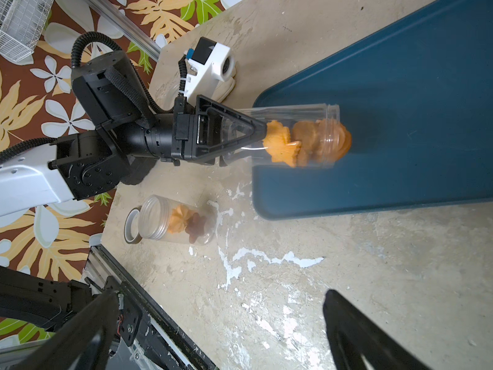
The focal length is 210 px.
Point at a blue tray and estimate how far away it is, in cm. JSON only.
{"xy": [403, 128], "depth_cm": 23.7}
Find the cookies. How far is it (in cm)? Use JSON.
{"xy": [307, 141], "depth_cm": 20.7}
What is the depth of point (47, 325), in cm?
38.3
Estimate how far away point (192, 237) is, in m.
0.361
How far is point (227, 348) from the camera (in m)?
0.315
